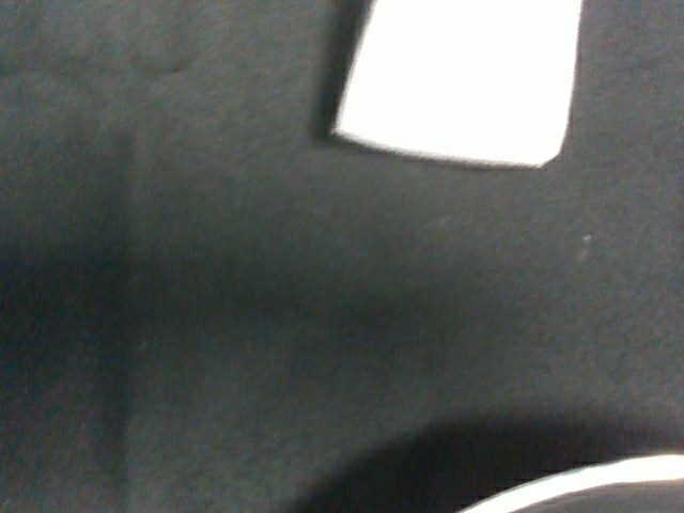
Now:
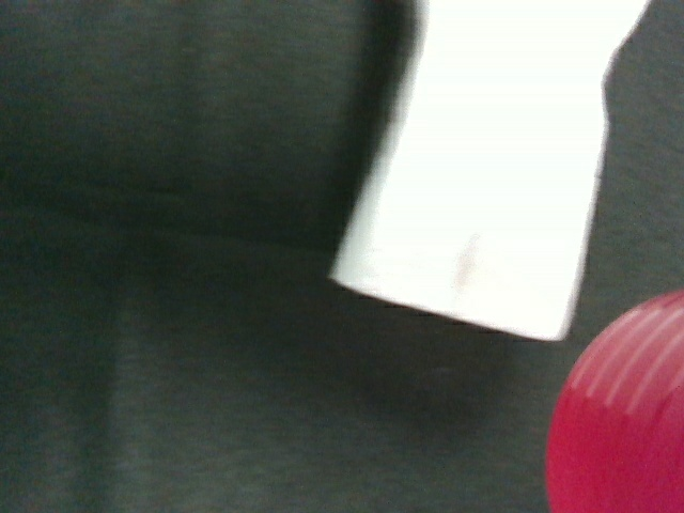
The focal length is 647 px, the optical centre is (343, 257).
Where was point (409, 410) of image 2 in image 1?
[421, 262]
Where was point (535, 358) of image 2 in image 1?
[538, 198]
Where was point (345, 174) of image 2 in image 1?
[336, 40]
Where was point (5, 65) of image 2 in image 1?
out of view
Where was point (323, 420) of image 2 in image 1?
[339, 280]
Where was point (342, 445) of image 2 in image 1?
[360, 302]
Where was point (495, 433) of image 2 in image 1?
[506, 274]
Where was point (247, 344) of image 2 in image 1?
[258, 215]
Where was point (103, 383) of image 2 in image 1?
[123, 266]
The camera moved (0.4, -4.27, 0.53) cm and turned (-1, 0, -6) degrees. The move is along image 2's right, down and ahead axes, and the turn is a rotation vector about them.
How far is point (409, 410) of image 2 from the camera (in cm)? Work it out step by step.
Match in image 1: (421, 262)
Lens distortion: small
With the camera's turn undone = (421, 262) rotated by (1, 0, 6) degrees = (421, 259)
Disparity in y = 259 - 410 = -151 px
Pixels from centre = 259 - 257 = 2 px
Depth = (focal length · move down - pixels from centre · move ahead) / disparity = (647 · (-4.27) - 2 · 0.53) / (-151) = (-2762.69 - 1.06) / (-151) = -2763.75 / (-151) = 18.3 cm
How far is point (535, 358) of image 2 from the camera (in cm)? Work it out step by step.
Match in image 1: (538, 198)
Lens distortion: small
With the camera's turn undone = (538, 198) rotated by (1, 0, 6) degrees = (544, 207)
Disparity in y = 207 - 358 = -151 px
Pixels from centre = 207 - 257 = -50 px
Depth = (focal length · move down - pixels from centre · move ahead) / disparity = (647 · (-4.27) - (-50) · 0.53) / (-151) = (-2762.69 - (-26.5)) / (-151) = -2736.19 / (-151) = 18.1 cm
